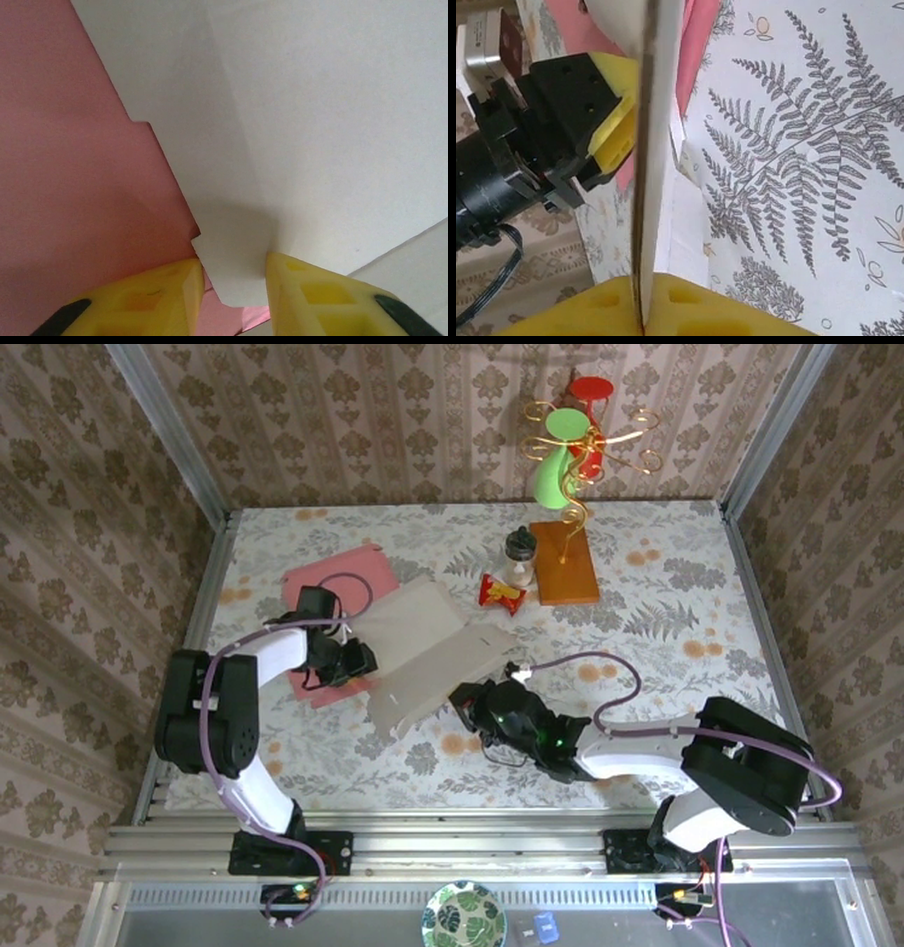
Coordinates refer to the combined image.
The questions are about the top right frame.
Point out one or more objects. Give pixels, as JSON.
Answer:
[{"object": "card", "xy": [655, 14]}]

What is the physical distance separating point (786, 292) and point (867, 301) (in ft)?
0.16

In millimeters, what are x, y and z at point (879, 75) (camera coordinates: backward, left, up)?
(-158, -65, 30)

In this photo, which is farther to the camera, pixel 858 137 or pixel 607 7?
pixel 607 7

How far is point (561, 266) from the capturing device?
2.121 ft

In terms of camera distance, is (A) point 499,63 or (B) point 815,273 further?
(A) point 499,63

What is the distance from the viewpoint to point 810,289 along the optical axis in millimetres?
220

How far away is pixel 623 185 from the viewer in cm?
39.5

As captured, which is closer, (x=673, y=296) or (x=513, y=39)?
(x=673, y=296)

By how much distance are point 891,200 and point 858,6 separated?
0.217ft

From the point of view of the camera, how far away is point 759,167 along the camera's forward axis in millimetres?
228

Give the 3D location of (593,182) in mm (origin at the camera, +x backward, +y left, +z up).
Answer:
(-299, 56, -9)

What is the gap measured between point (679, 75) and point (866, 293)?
0.464ft

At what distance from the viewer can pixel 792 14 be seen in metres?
0.18

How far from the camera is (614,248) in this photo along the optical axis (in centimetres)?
47.0

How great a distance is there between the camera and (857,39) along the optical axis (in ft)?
0.53

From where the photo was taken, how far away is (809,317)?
22.5 cm

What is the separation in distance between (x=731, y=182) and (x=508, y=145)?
11.8cm
